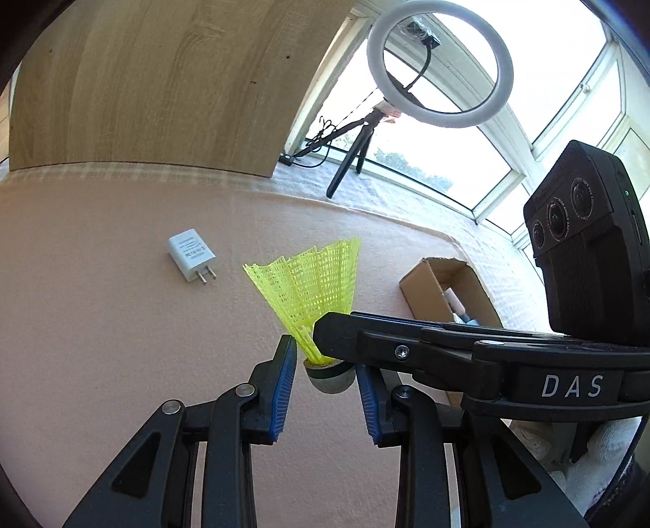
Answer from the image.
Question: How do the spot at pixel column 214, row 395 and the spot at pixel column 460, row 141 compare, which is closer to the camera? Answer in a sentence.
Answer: Between the spot at pixel column 214, row 395 and the spot at pixel column 460, row 141, the lens is nearest to the spot at pixel column 214, row 395.

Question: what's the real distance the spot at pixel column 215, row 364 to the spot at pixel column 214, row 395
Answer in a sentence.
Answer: The segment joining the spot at pixel column 215, row 364 and the spot at pixel column 214, row 395 has a length of 0.029m.

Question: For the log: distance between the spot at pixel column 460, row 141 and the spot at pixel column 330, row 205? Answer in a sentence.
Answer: The direct distance between the spot at pixel column 460, row 141 and the spot at pixel column 330, row 205 works out to 0.571m.

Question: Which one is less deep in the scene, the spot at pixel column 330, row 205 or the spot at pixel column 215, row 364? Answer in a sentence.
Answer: Of the spot at pixel column 330, row 205 and the spot at pixel column 215, row 364, nearest the camera position is the spot at pixel column 215, row 364.

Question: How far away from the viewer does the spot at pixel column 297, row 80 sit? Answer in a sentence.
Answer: Along the camera's viewing axis, the spot at pixel column 297, row 80 is 0.288m out.

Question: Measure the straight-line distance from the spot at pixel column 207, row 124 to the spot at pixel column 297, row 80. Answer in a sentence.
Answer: As the crow flies, the spot at pixel column 207, row 124 to the spot at pixel column 297, row 80 is 0.149m.

